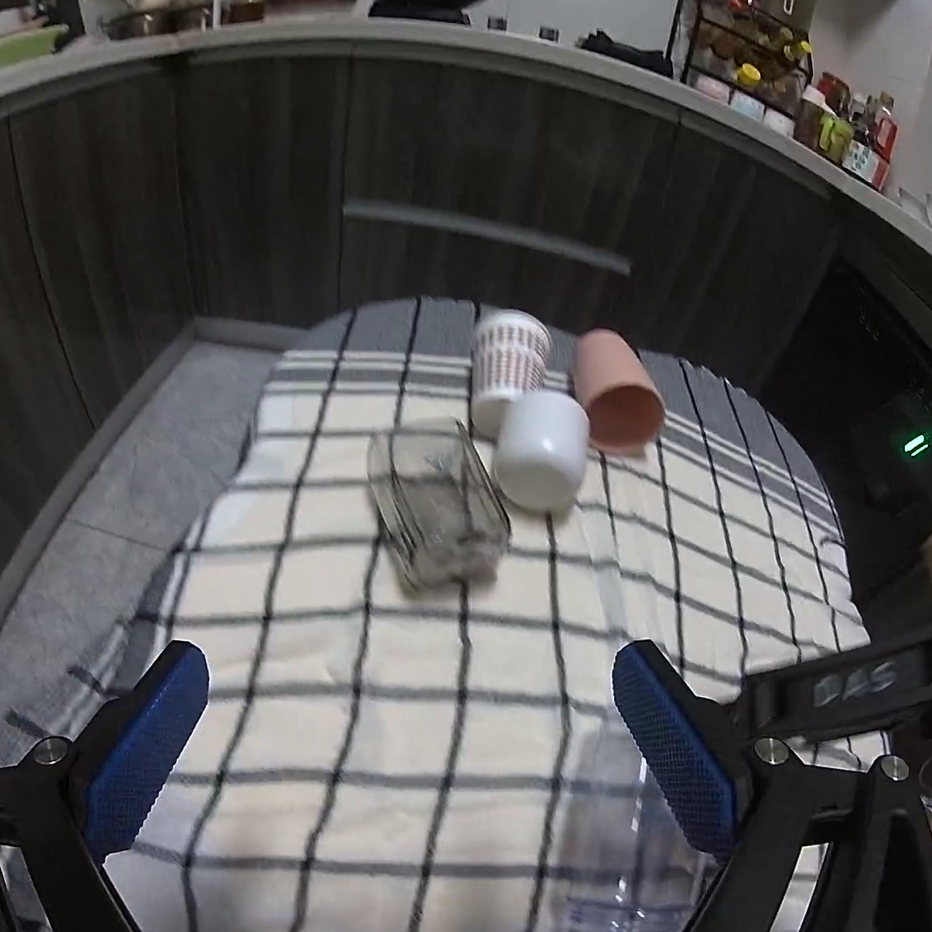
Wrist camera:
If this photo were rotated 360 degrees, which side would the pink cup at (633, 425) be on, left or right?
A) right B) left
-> A
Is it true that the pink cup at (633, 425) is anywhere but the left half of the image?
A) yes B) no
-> A
